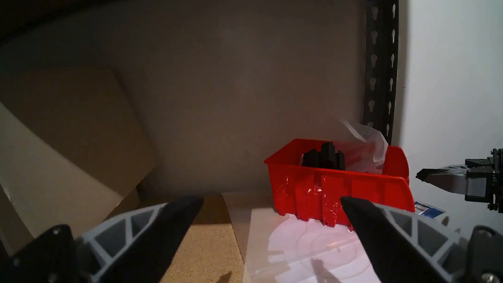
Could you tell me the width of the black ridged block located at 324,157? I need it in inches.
1.1 inches.
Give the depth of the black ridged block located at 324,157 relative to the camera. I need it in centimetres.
23.9 centimetres.
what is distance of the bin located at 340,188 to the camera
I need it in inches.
9.1 inches.
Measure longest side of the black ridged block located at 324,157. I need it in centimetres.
4.7 centimetres.
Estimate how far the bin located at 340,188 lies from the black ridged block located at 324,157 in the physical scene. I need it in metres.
0.035 metres.
